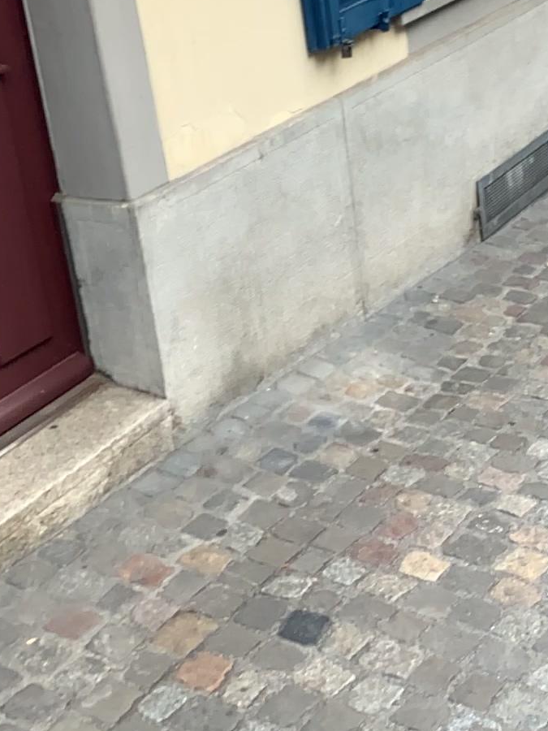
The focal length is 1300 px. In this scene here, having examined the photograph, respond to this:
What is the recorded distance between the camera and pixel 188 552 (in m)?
2.85

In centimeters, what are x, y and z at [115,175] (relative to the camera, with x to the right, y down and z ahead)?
(-37, -44, 299)

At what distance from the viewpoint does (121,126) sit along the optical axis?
9.69 feet

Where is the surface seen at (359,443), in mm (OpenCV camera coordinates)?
(211, 190, 3253)

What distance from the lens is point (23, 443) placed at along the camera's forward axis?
308 cm

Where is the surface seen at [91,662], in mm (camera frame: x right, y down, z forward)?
(-341, 552, 2534)

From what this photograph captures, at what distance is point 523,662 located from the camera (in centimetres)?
241

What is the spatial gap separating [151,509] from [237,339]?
64 centimetres

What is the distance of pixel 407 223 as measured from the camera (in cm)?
411

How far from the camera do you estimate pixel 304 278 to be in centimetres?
367

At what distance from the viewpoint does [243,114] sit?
11.0ft

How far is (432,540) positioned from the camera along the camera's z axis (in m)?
2.82

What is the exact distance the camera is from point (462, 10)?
4.31m
